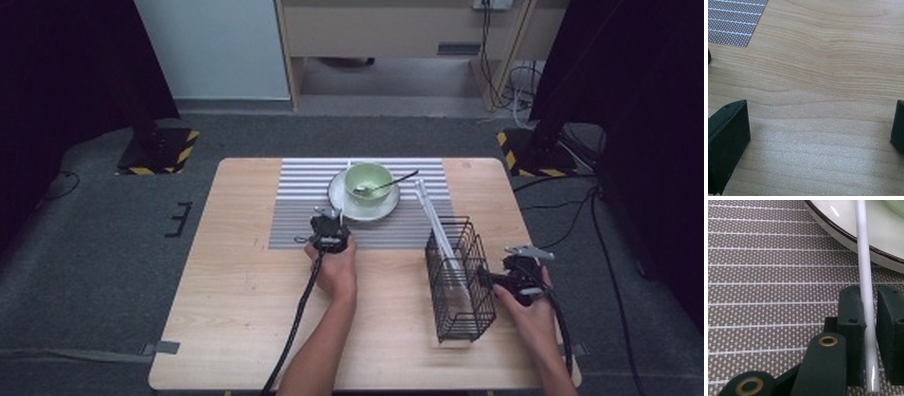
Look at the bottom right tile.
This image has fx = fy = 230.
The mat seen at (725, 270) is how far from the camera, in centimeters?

13.8 centimeters.

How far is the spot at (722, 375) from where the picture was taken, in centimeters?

11.0 centimeters.

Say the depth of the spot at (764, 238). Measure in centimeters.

15.1 centimeters.

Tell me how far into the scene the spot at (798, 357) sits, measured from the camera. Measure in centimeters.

11.3 centimeters.

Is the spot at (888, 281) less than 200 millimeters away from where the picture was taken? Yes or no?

Yes.

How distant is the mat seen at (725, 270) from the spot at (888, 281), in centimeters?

9.6 centimeters.

